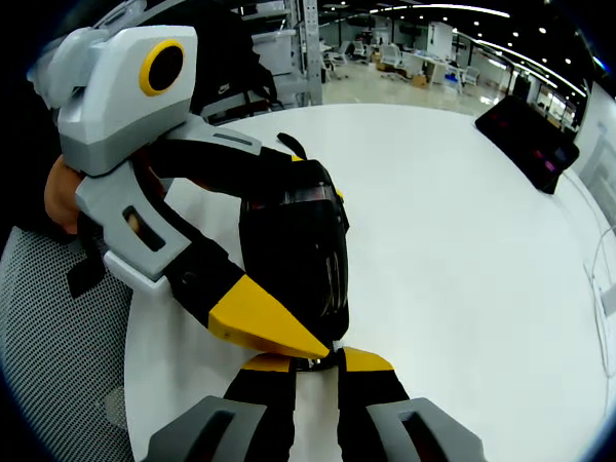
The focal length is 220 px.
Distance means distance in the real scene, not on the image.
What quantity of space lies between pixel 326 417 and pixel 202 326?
108mm

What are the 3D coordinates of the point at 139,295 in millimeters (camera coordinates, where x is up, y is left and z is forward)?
(-60, 166, 158)

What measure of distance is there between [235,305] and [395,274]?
12.1cm

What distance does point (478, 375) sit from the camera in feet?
0.303

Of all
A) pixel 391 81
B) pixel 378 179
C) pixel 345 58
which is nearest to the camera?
pixel 378 179

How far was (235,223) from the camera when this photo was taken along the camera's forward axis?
202mm

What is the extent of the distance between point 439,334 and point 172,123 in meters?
0.235

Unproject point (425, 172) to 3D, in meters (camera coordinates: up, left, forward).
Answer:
(0.070, -0.138, 0.225)

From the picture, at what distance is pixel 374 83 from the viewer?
271.5cm

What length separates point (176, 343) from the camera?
0.130 metres

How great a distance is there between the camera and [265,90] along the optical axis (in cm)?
78.2

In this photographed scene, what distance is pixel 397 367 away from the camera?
0.363 ft

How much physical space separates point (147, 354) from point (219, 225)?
0.463 feet

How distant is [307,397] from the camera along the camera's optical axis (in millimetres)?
105

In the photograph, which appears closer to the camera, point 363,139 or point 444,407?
point 444,407

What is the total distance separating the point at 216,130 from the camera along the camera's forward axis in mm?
143

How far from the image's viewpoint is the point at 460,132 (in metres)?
0.302

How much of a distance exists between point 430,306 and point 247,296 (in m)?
0.128

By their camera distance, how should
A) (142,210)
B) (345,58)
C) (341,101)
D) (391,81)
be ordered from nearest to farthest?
(142,210) → (341,101) → (391,81) → (345,58)

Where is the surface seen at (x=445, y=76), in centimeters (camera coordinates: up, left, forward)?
(301.8, -255.9, 275.0)

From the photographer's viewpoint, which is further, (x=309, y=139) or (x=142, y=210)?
(x=309, y=139)

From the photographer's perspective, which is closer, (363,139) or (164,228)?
(164,228)

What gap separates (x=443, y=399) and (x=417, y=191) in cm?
19.4
